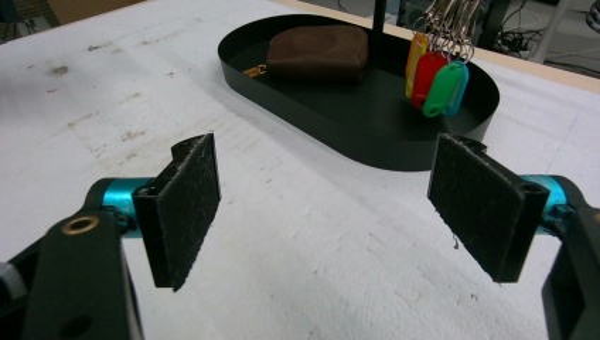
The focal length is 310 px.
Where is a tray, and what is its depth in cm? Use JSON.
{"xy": [361, 116], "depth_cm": 28.0}
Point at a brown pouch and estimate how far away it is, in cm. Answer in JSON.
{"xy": [319, 53], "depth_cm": 31.5}
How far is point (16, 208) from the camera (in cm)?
23.1
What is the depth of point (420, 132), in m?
0.26
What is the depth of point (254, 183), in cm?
23.3
